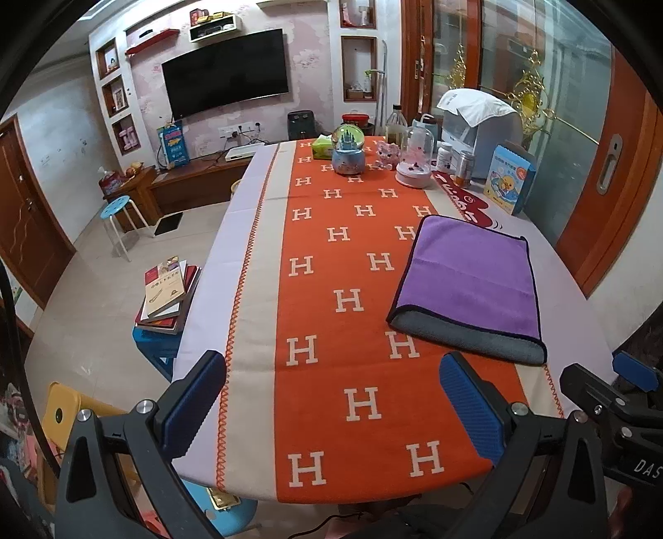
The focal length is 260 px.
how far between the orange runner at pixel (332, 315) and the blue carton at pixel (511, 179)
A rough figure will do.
About 63 centimetres
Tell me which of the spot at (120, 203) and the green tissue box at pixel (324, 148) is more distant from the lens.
The spot at (120, 203)
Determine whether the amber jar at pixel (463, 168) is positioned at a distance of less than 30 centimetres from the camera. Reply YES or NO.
NO
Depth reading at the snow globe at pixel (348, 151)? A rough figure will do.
About 68 centimetres
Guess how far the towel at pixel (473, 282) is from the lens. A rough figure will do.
About 43 centimetres
